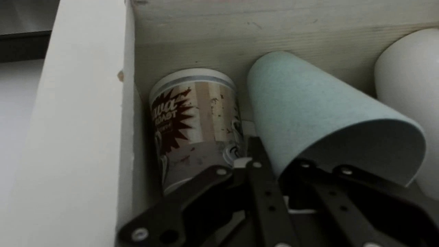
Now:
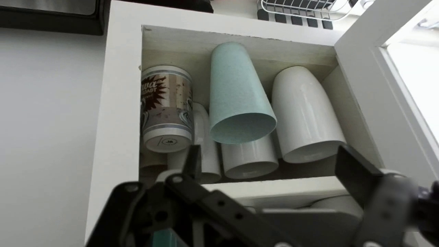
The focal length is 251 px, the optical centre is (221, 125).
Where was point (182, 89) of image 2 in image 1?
[222, 106]
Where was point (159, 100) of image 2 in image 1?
[184, 132]
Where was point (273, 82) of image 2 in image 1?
[374, 67]
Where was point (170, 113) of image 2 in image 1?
[205, 154]
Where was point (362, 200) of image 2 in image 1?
on the gripper
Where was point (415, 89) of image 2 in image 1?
out of view
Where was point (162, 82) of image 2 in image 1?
[184, 99]
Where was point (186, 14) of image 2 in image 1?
out of view
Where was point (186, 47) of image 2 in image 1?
[219, 27]
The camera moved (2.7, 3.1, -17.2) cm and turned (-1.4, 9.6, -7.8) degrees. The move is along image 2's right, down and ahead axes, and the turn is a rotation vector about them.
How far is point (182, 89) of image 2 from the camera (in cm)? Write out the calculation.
Match in image 1: (222, 106)
Lens distortion: small
Without the rotation = (222, 106) rotated by (1.4, -9.6, 7.8) degrees = (183, 97)
Disparity in y = 97 - 89 = 8 px, too small to triangulate
Depth ~ 38.6 cm
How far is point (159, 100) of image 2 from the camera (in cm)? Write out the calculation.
Match in image 1: (184, 132)
Lens distortion: small
Without the rotation = (184, 132) rotated by (1.4, -9.6, 7.8) degrees = (139, 118)
Disparity in x = 139 - 159 = -20 px
Pixels from centre = 139 - 221 = -82 px
Depth = (focal length * move right - pixels from centre * move ahead) / disparity = (251 * 2.7 - (-82) * (-17.2)) / (-20) = (677.7 - 1410.4) / (-20) = -732.7 / (-20) = 36.6 cm
